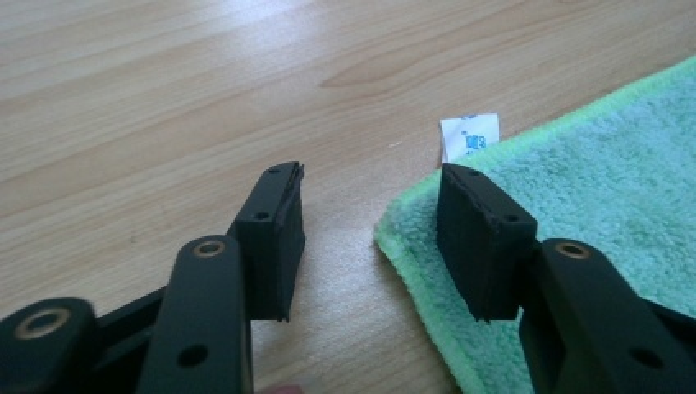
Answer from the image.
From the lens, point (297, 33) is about 15cm away.
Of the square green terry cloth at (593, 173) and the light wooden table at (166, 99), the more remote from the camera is the light wooden table.
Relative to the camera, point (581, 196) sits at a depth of 11cm.
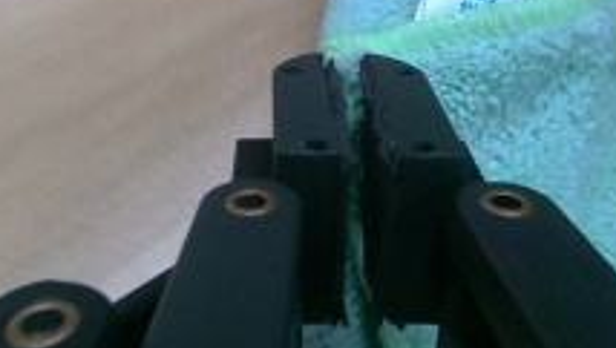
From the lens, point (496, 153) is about 15cm away.
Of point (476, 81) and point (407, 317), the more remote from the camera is point (476, 81).
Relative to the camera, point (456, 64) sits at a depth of 14cm.
